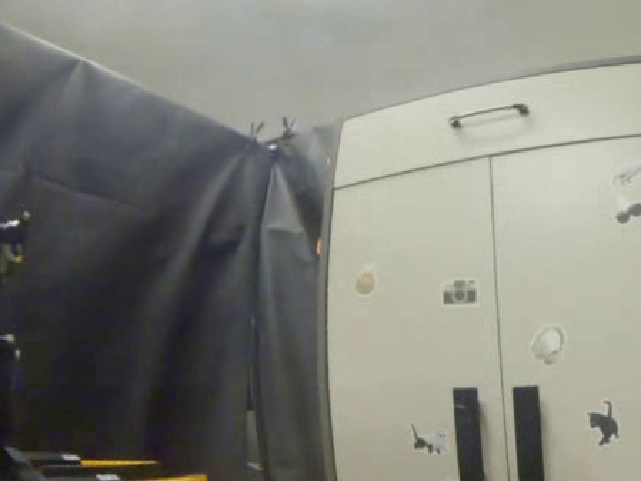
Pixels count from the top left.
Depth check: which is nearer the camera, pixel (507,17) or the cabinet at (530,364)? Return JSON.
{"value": "cabinet at (530,364)"}
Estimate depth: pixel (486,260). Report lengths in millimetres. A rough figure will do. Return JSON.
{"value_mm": 542}
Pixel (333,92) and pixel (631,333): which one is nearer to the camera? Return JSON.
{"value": "pixel (631,333)"}
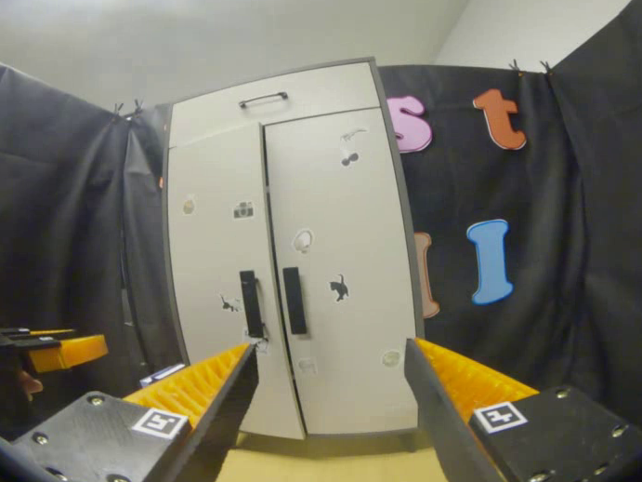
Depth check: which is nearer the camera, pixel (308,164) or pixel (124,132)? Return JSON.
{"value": "pixel (308,164)"}
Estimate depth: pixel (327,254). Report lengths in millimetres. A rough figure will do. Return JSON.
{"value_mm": 575}
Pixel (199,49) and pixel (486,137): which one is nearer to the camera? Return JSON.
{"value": "pixel (486,137)"}
